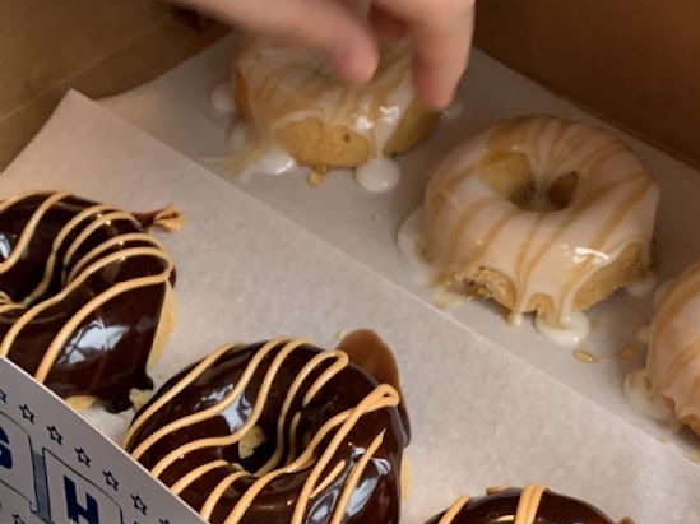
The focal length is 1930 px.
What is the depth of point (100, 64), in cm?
62.6
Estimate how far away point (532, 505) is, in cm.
50.7
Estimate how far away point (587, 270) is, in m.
0.580
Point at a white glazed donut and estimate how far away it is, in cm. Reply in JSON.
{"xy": [541, 218], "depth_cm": 58.9}
